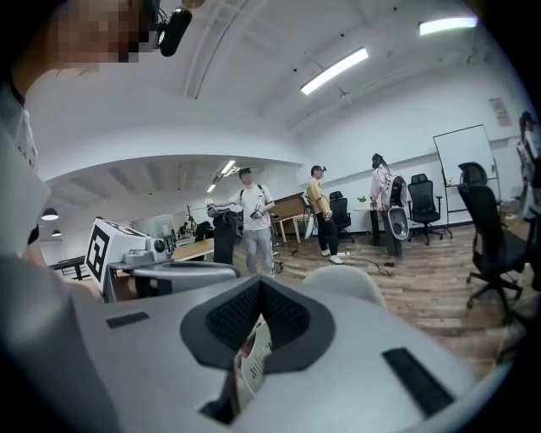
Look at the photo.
Comparing how far the surface at (338, 193) and the surface at (321, 250) are from the camera, the nearer is the surface at (321, 250).
Ranking the surface at (315, 235) and the surface at (358, 187) by depth, the farther comes out as the surface at (315, 235).
The depth at the surface at (284, 257) is 261 centimetres.
Looking through the camera, the surface at (362, 123) is about 186 centimetres away.
The surface at (312, 262) lies at roughly 204 centimetres from the camera.
The surface at (315, 235) lies at a distance from the surface at (358, 187) of about 169 centimetres.
